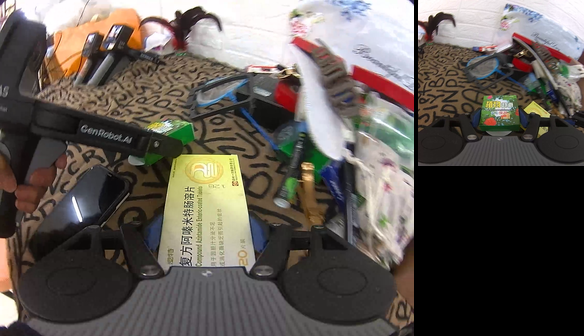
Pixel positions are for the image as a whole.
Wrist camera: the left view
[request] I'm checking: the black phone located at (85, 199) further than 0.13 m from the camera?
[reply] Yes
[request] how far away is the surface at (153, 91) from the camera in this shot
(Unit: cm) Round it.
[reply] Around 36 cm.
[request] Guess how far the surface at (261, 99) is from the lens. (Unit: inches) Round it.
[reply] The depth is 10 in.
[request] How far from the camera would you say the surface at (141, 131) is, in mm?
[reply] Roughly 125 mm from the viewpoint.
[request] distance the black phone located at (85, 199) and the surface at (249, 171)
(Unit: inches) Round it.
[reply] roughly 7 in
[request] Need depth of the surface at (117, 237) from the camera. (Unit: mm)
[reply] I'd estimate 78 mm.
